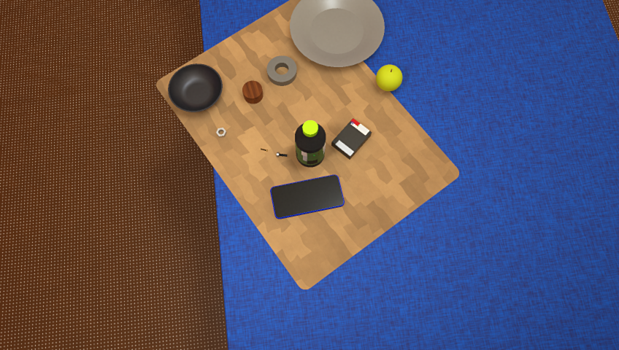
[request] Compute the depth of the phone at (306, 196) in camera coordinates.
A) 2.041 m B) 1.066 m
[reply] B
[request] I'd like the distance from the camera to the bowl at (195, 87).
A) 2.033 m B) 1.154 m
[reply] B
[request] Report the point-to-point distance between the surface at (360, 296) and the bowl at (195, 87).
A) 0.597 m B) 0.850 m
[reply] A
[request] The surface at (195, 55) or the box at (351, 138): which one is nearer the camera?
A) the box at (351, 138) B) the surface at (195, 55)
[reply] A
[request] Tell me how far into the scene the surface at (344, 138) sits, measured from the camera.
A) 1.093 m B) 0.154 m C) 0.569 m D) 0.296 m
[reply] A
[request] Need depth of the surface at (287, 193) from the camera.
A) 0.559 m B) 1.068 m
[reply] B
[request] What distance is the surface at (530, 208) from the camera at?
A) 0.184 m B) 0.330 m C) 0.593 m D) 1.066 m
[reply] D
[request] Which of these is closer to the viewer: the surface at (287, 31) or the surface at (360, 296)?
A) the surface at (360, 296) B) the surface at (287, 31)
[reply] A
